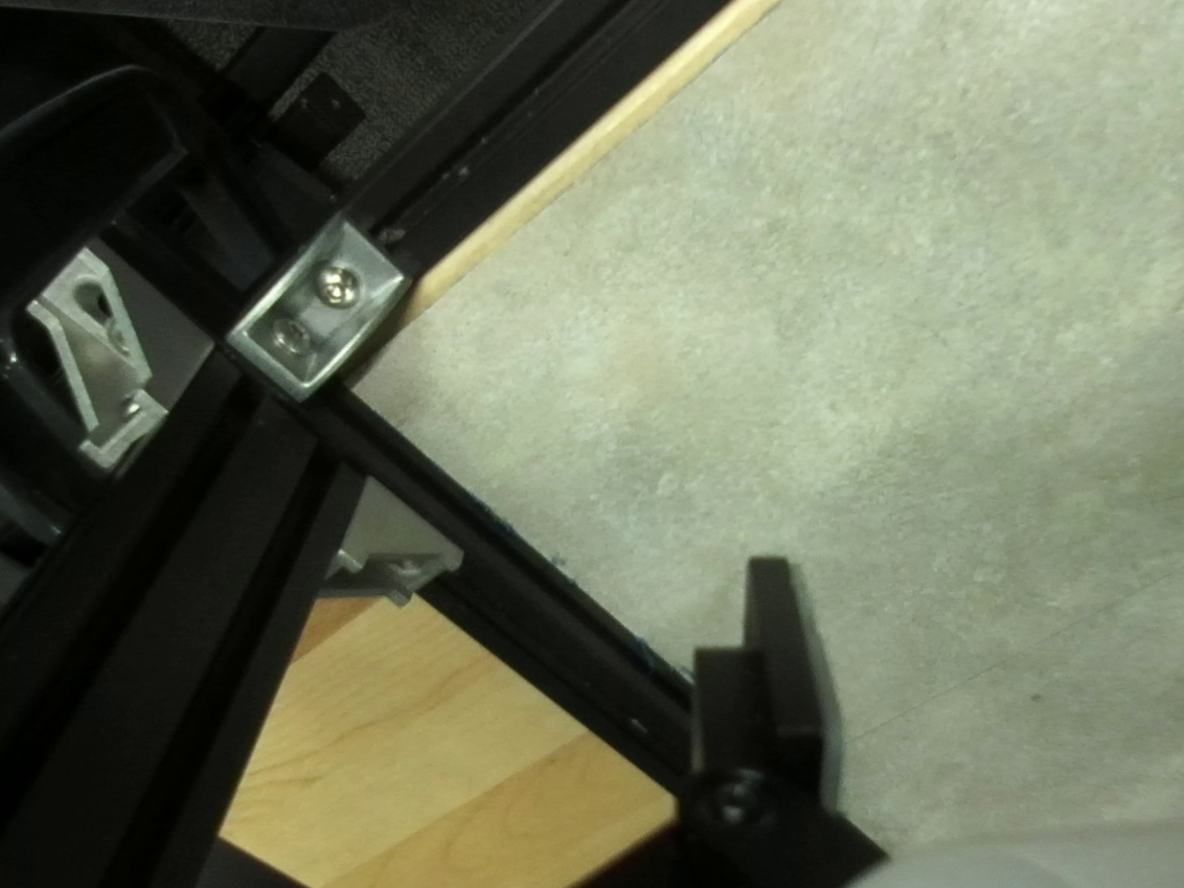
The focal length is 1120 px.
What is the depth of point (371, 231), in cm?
22.9
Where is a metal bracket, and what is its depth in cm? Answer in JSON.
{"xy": [320, 312], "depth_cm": 23.0}
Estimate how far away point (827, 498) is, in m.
0.27
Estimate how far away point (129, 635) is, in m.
0.17
